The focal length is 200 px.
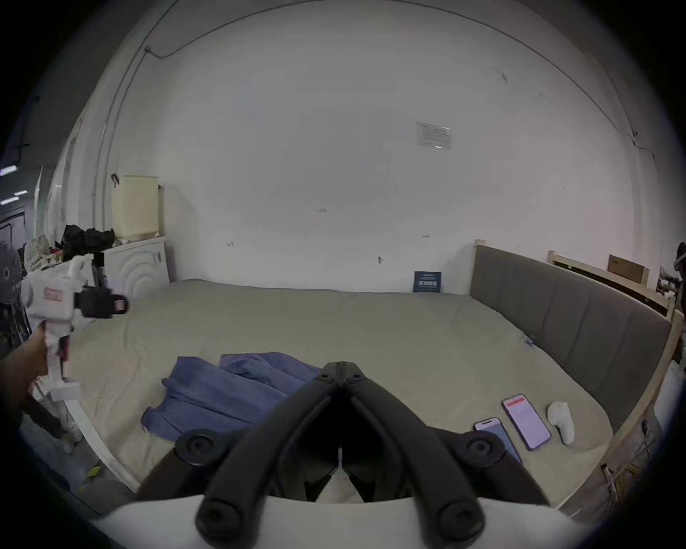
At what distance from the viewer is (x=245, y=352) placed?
56.0cm

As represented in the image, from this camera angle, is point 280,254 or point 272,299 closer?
point 272,299

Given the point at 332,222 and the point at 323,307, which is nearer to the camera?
the point at 323,307

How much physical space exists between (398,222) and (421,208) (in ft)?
0.54

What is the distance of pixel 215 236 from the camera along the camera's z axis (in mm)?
1218

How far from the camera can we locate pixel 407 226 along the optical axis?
1131 mm

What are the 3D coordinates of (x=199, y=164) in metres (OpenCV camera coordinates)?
(-1.041, -0.799, 1.092)

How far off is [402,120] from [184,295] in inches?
66.03

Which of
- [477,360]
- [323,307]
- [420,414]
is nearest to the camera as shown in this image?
[420,414]

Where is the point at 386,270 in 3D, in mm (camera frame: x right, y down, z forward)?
(262, -27, 1202)

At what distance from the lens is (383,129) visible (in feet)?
3.26

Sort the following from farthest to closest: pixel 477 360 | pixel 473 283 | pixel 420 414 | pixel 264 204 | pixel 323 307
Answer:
pixel 264 204
pixel 473 283
pixel 323 307
pixel 477 360
pixel 420 414

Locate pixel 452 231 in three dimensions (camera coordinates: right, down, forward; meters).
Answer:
(0.669, -0.269, 1.115)

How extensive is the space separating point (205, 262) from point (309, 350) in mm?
1177

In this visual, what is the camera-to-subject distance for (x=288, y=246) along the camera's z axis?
3.950ft

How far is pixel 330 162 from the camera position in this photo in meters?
1.06

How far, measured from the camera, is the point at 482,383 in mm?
411

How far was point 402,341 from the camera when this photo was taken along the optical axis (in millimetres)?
655

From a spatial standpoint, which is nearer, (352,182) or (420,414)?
(420,414)

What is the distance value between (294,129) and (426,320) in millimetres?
1285

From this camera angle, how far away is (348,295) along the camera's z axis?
3.684 feet

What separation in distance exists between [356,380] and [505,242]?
1.53 meters

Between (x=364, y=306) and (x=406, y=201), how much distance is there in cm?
65.3
